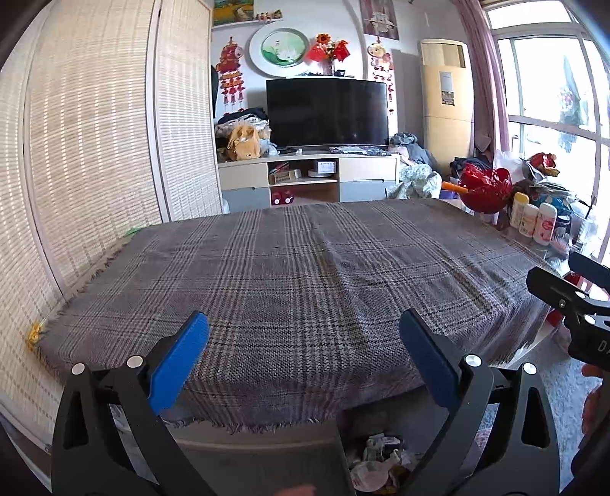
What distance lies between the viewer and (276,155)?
62.94 inches

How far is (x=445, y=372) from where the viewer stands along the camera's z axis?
0.063m

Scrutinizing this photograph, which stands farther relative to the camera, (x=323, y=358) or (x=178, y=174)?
(x=178, y=174)

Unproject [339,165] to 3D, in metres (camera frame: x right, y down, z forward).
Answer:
(0.237, -0.564, 1.578)

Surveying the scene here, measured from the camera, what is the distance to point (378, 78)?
68.38 inches

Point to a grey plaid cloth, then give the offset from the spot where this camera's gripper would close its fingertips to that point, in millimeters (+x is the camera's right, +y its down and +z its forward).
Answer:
[305,274], offset (0, 8, 217)

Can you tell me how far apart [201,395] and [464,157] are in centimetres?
222.3

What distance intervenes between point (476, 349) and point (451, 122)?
202.6 cm

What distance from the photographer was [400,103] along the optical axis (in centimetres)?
184.9

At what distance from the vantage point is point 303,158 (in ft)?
5.199

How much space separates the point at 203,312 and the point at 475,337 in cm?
35.2

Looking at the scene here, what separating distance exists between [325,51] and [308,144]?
93.6 centimetres

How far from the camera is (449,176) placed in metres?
1.644

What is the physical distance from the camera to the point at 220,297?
302mm

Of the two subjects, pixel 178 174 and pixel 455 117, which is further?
pixel 455 117

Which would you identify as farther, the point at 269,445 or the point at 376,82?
the point at 376,82

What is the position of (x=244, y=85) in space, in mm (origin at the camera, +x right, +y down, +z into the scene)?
(-543, -1424, 1677)

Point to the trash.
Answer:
(381, 464)

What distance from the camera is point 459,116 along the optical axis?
4.769 ft
